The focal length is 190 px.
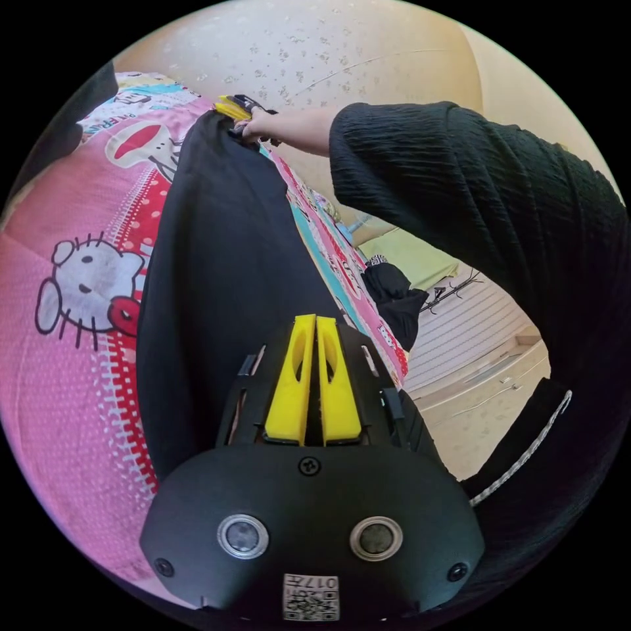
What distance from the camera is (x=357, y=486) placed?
4.0cm

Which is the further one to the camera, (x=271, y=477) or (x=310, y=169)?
(x=310, y=169)

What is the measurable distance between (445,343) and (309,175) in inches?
109.98

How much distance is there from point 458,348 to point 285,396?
3.085 metres

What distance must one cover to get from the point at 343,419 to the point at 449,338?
9.974 ft

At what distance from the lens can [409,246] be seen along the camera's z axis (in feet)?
7.775

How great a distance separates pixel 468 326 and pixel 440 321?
0.455 meters

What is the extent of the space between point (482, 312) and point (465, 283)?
1.655 ft

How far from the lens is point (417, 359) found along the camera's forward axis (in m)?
2.652

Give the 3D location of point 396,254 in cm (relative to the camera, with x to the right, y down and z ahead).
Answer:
(114.9, -98.6, 244.2)

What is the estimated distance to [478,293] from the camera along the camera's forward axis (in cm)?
211.9

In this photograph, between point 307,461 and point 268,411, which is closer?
point 307,461

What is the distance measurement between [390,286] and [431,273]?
5.798 feet

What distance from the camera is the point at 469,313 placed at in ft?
7.190

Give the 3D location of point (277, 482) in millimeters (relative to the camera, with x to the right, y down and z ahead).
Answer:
(-12, 46, 41)

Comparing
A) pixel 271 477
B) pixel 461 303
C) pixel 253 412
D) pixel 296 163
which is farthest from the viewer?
pixel 461 303

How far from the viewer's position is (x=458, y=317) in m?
2.285

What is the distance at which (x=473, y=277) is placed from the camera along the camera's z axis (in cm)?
211.5

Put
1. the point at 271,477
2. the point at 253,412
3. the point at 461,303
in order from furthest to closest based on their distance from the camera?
the point at 461,303 > the point at 253,412 > the point at 271,477

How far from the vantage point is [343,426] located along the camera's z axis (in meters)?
0.063

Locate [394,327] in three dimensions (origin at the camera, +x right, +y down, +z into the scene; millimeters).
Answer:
(404, 29, 912)

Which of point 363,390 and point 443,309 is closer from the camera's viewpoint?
point 363,390

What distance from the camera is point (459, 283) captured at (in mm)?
2215
